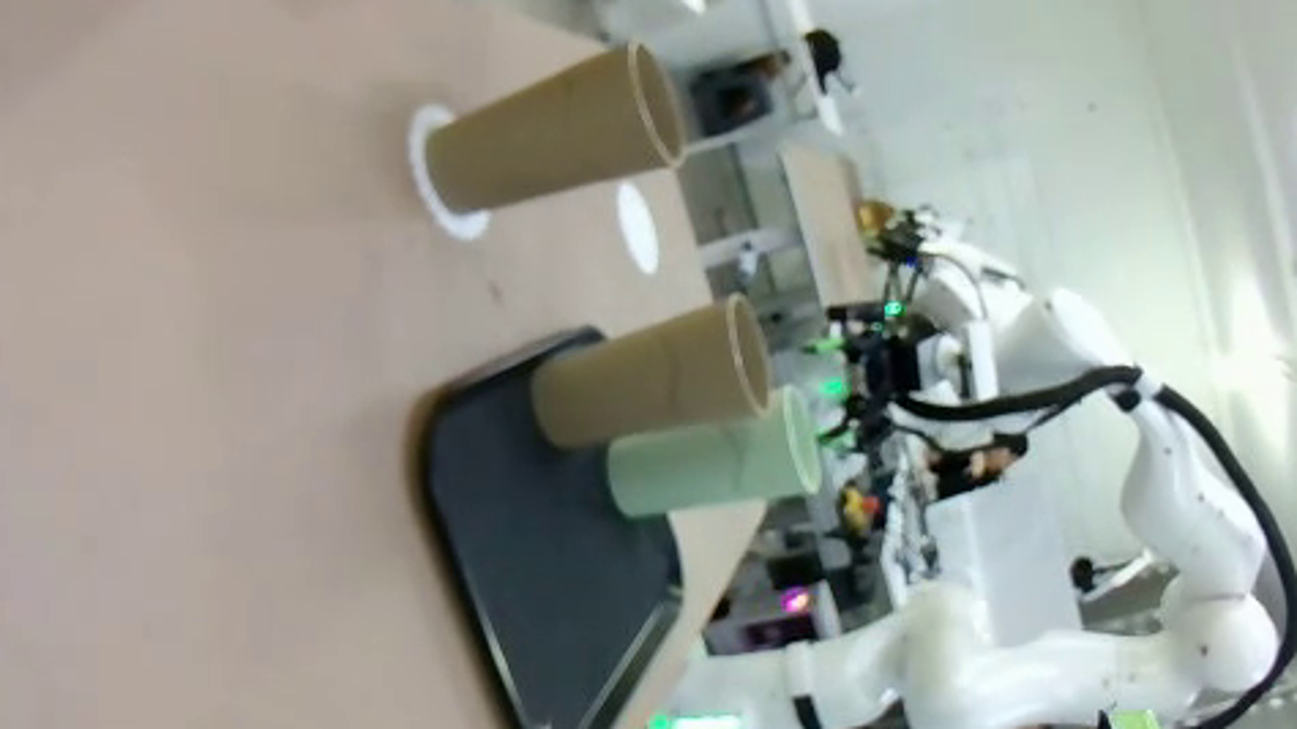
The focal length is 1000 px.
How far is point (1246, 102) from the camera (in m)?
3.646
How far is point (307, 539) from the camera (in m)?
0.441
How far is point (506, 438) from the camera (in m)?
0.653
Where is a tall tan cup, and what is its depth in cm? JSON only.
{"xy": [604, 121], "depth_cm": 59.0}
